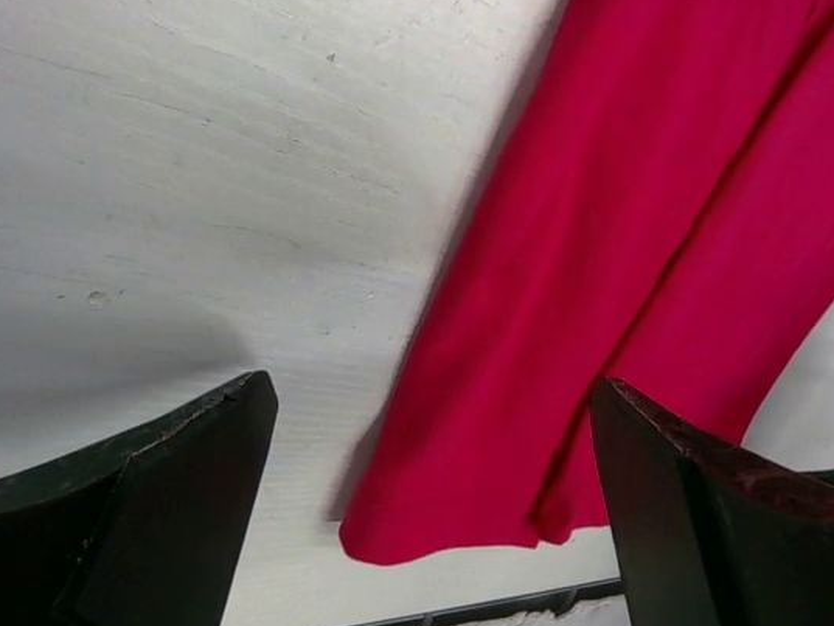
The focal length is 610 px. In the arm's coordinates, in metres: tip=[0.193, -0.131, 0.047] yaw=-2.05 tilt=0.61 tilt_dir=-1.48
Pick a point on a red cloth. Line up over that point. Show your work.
Red cloth: pixel (744, 104)
Going straight down, the gripper lands at: (375, 325)
Gap right in the picture: about 0.125 m
Gap up in the picture: about 0.048 m
Picture right, in the arm's axes = (cos(yaw), sin(yaw)) = (cos(-2.05), sin(-2.05)) = (-0.461, -0.887)
Picture up, in the arm's axes = (-sin(yaw), cos(yaw)) = (0.887, -0.461)
Move = gap right * picture right + gap up * picture up = 0.125 * (-0.461, -0.887) + 0.048 * (0.887, -0.461) = (-0.015, -0.133) m
Goal = tip + move = (0.193, -0.131) + (-0.015, -0.133) = (0.178, -0.264) m
Distance to move = sqrt((-0.015)^2 + (-0.133)^2) = 0.134 m
Lined up to begin with (within 0.02 m)? 0.134 >= 0.02, so no
